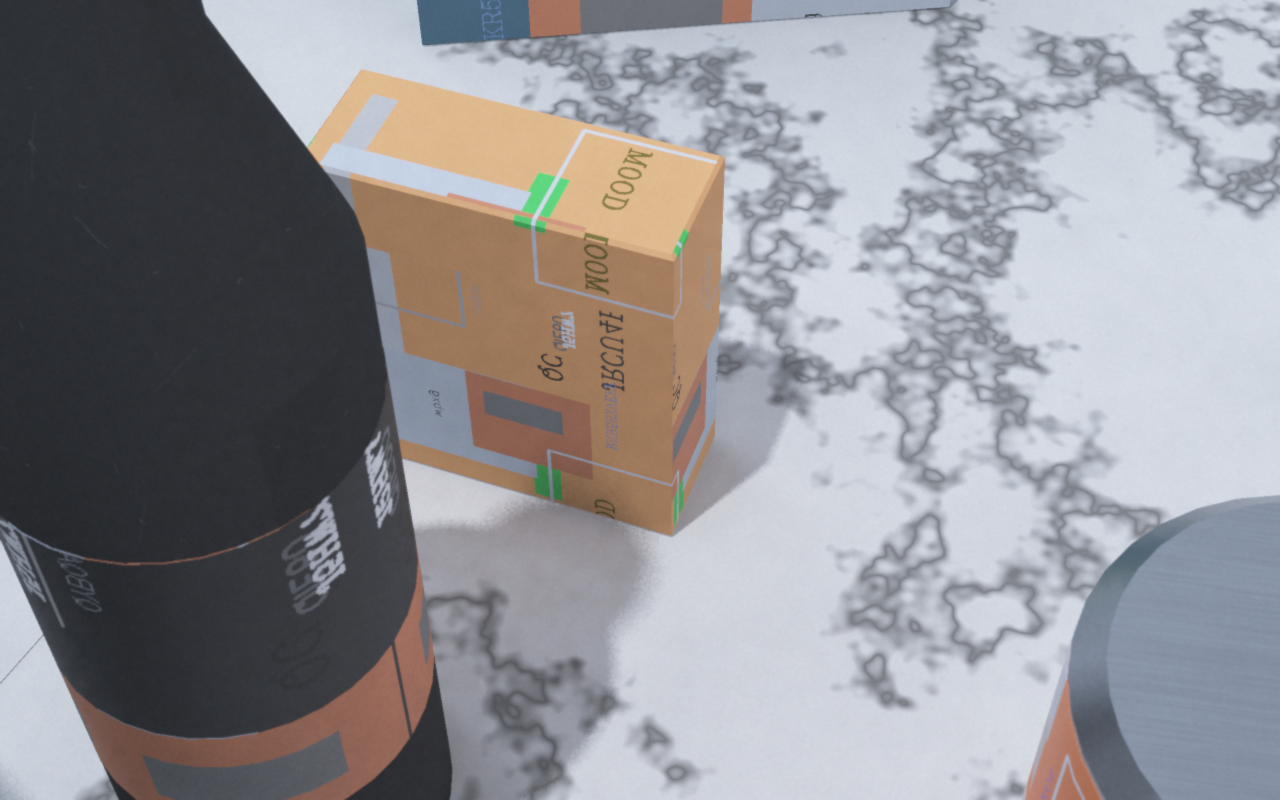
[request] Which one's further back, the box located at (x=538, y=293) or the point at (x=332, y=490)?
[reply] The box located at (x=538, y=293).
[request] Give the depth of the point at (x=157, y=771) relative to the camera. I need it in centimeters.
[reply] Approximately 30 cm.
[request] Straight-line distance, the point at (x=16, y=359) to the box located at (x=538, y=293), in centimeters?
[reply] Approximately 14 cm.
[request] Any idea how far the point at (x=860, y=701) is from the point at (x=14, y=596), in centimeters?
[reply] Approximately 17 cm.
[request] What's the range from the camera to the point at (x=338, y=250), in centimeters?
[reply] Approximately 25 cm.
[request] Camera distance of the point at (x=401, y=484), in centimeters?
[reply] Approximately 29 cm.
